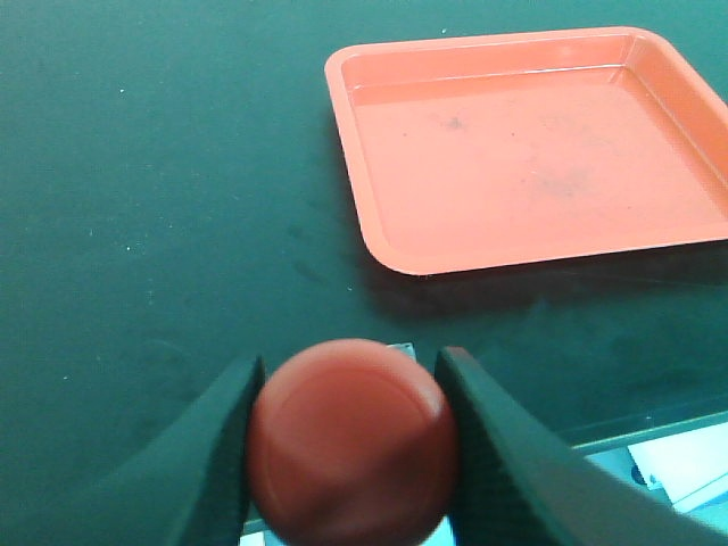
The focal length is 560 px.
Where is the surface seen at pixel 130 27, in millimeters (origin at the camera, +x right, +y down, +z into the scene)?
(-234, -231, 590)

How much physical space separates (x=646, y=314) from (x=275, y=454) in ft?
1.229

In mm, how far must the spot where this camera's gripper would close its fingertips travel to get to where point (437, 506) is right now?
31

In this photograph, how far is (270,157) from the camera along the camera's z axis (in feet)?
1.549

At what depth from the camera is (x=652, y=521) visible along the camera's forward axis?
0.209 ft

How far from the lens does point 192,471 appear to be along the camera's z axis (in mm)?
74

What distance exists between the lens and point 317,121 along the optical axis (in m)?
0.503

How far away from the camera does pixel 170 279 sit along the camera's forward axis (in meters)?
0.392

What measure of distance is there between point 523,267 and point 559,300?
0.033 m

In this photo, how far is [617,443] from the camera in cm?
33.3

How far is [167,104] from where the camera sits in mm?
514

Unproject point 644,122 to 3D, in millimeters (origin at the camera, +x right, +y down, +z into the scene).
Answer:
(262, -115, 513)

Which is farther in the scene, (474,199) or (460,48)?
(460,48)

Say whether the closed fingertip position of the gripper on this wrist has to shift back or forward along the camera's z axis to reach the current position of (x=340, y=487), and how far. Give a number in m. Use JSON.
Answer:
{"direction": "back", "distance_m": 0.039}

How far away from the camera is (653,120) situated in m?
0.516

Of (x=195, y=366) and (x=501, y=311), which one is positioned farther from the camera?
(x=501, y=311)

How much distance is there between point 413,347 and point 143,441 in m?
0.170

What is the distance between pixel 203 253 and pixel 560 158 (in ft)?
0.996

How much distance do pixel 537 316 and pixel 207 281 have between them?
0.748 feet

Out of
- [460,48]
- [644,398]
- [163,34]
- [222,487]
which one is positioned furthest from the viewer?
[163,34]

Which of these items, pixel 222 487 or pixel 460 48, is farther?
pixel 460 48

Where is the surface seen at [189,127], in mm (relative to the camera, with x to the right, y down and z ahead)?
(-144, -106, 493)

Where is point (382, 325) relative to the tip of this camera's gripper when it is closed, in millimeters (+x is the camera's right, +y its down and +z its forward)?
(19, 21, 254)

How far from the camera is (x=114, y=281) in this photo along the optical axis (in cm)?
38.9

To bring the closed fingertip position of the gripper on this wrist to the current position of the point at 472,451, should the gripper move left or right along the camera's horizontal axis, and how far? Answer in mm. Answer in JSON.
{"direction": "right", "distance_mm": 18}

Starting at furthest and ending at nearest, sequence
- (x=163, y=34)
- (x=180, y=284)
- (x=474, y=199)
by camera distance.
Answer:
(x=163, y=34) → (x=474, y=199) → (x=180, y=284)
